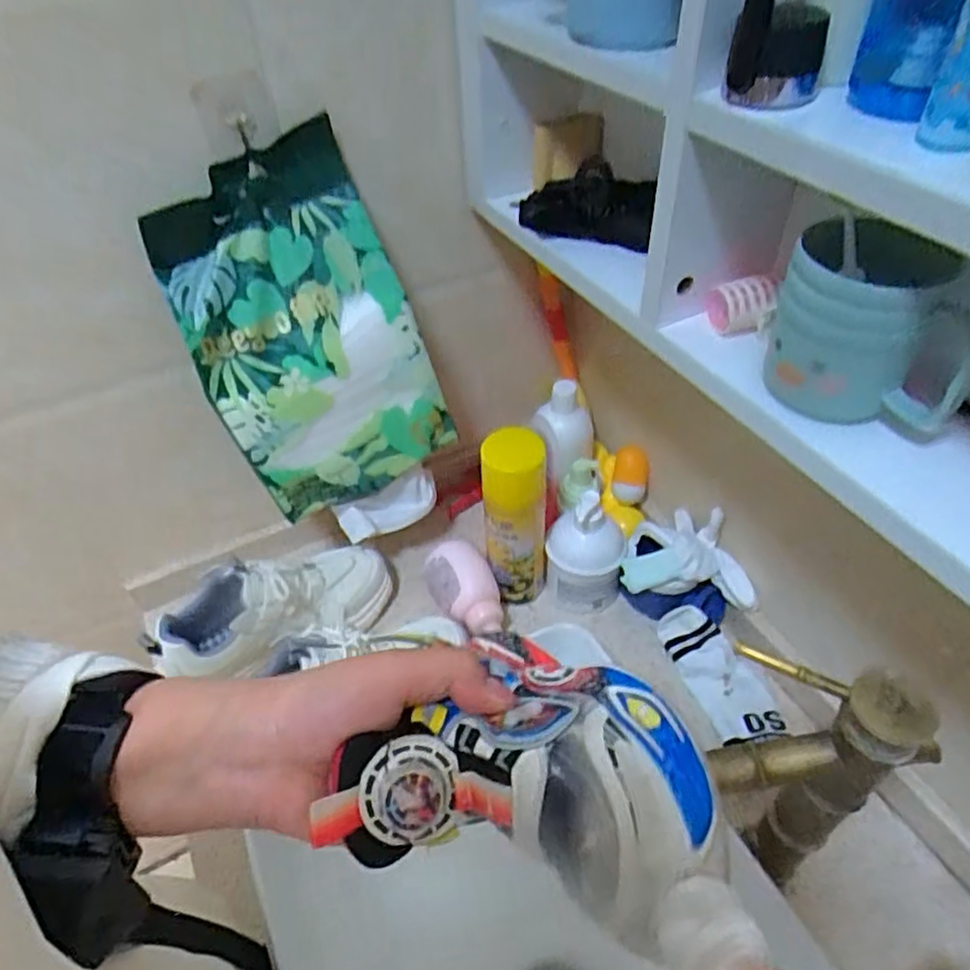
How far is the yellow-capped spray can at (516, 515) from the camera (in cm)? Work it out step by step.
Edge pixels: (512, 425), (512, 603)
Physical span: about 18.9 cm
Span in the image = 603 - 425 = 178 px
Focal length: about 670 px
Distance from the camera = focal length * physical span / span in the image = 670 * 18.9 / 178 = 71.1 cm
